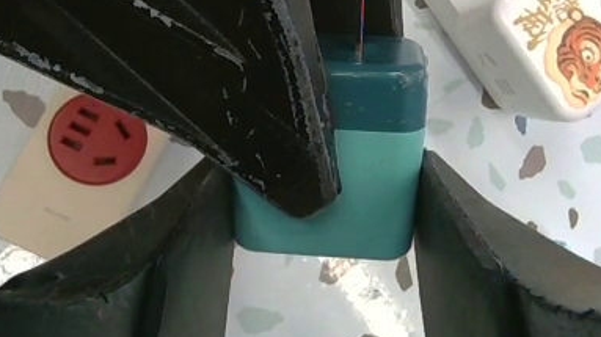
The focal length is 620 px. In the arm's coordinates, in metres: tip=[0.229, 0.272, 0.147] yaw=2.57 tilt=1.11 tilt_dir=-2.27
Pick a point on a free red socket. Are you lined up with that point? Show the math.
Free red socket: at (96, 143)
Going straight down, the gripper lands at: (325, 164)
Error right in the image ≈ -0.064 m
Error up in the image ≈ 0.017 m
Image right, in the arm's axes = (cos(yaw), sin(yaw)) = (cos(2.57), sin(2.57)) = (-0.841, 0.541)
Image up, in the arm's axes = (-sin(yaw), cos(yaw)) = (-0.541, -0.841)
Move = error right * image right + error up * image up = -0.064 * (-0.841, 0.541) + 0.017 * (-0.541, -0.841) = (0.045, -0.049) m
Target = tip + move = (0.229, 0.272) + (0.045, -0.049) = (0.274, 0.223) m
Length of the move = sqrt(0.045^2 + (-0.049)^2) = 0.067 m
Lined up (within 0.02 m)? 0.067 >= 0.02, so no
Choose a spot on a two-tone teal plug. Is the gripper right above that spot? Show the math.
Two-tone teal plug: at (378, 90)
Going straight down, the gripper lands at: (325, 164)
Error right in the image ≈ 0.002 m
Error up in the image ≈ 0.011 m
Image right, in the arm's axes = (cos(yaw), sin(yaw)) = (cos(2.57), sin(2.57)) = (-0.841, 0.541)
Image up, in the arm's axes = (-sin(yaw), cos(yaw)) = (-0.541, -0.841)
Move = error right * image right + error up * image up = 0.002 * (-0.841, 0.541) + 0.011 * (-0.541, -0.841) = (-0.008, -0.008) m
Target = tip + move = (0.229, 0.272) + (-0.008, -0.008) = (0.221, 0.264) m
Length of the move = sqrt((-0.008)^2 + (-0.008)^2) = 0.011 m
Lined up (within 0.02 m)? 0.011 < 0.02, so yes
